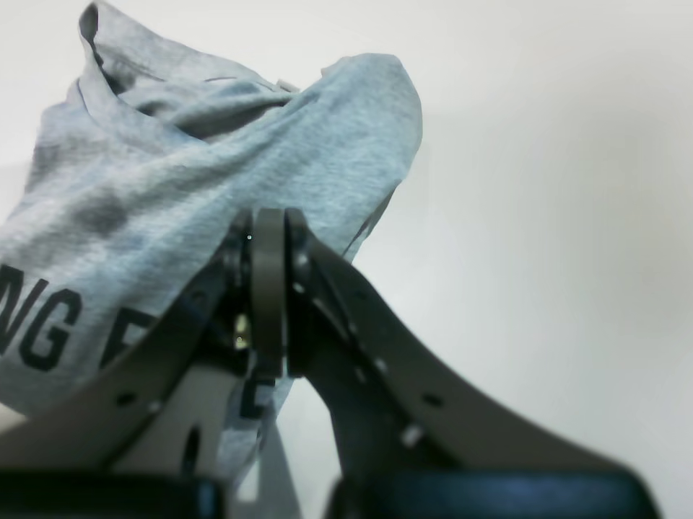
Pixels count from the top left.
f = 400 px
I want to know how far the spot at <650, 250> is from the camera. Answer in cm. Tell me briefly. Estimated at 25.2 cm.
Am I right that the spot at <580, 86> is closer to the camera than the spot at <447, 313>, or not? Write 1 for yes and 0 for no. 0
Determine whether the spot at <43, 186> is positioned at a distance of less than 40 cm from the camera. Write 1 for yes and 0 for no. 1
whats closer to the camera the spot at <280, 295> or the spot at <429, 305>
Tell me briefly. The closer one is the spot at <280, 295>.
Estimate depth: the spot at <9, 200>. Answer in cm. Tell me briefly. It's 20.5 cm away.
